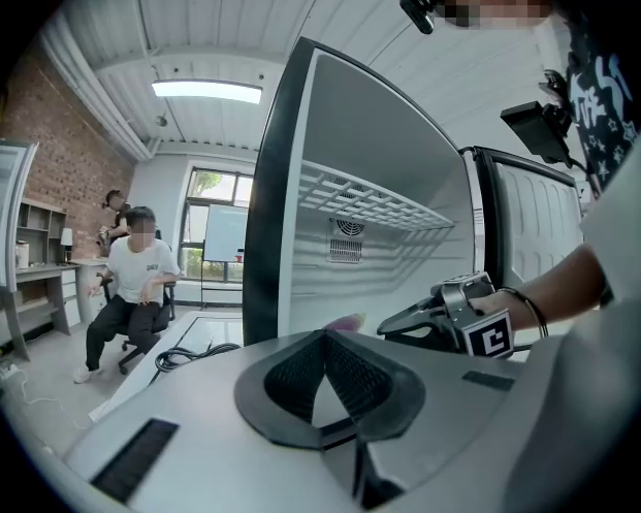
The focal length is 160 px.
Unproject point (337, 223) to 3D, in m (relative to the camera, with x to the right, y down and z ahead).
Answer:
(0.037, -0.075, 0.348)

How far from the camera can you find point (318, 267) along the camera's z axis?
0.342 meters

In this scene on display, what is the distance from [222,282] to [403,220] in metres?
3.134

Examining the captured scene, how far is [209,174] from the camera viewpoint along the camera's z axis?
2590 millimetres

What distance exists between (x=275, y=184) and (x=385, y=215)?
0.848ft

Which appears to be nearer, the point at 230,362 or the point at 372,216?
the point at 230,362

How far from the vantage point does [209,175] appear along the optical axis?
259.5 cm

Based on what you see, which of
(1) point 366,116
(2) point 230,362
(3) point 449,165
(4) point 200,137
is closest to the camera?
(2) point 230,362

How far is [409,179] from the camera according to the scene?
365mm

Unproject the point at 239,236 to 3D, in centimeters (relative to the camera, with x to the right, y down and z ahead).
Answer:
(-133.0, -32.4, 240.3)

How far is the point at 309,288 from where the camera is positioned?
33.3 cm

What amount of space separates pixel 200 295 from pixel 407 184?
10.386 ft

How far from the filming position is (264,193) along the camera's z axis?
9.1cm

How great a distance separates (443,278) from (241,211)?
2.754m

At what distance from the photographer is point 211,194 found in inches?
104.42

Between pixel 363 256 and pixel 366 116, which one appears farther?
pixel 363 256

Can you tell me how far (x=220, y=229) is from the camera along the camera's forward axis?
2.258 meters
